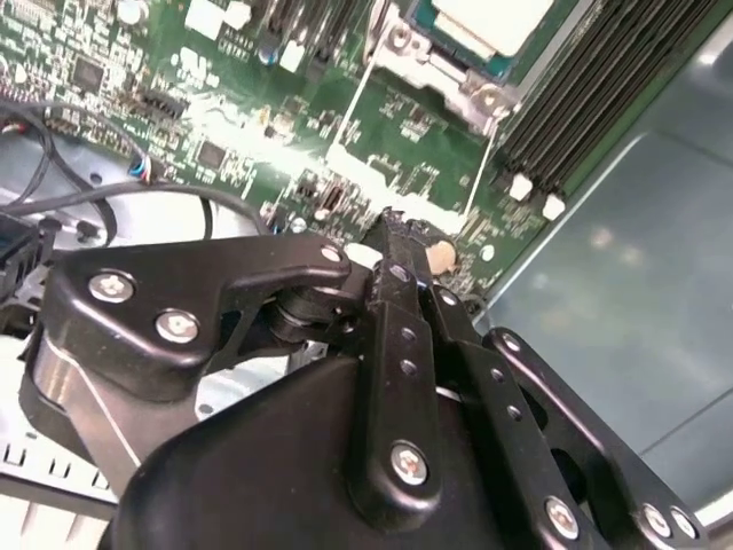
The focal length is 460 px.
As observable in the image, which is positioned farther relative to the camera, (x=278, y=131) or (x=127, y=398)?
(x=278, y=131)

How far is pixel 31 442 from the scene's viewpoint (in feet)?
0.64

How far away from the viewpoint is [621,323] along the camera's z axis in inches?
6.78

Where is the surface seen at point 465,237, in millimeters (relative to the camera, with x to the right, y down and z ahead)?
(53, -18, 239)

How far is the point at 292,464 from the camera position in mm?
61

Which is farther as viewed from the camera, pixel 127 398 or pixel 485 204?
pixel 485 204

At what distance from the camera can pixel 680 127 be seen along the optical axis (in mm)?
186

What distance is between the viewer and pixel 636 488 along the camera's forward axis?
8.6 centimetres

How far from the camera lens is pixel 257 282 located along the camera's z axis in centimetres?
9.3

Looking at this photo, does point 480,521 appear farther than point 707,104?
No

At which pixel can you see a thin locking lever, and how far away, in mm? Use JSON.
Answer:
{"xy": [347, 109], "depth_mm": 202}

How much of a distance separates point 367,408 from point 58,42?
20.6 centimetres

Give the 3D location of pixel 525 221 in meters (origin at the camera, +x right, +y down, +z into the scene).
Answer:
(0.083, -0.027, 0.235)

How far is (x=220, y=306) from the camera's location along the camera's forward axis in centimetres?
7.9

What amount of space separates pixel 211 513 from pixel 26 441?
19.7cm

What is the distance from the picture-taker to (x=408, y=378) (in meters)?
0.08

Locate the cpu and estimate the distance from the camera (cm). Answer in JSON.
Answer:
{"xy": [486, 20], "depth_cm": 17.8}

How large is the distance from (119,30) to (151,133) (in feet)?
0.14

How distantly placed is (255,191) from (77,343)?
166 mm
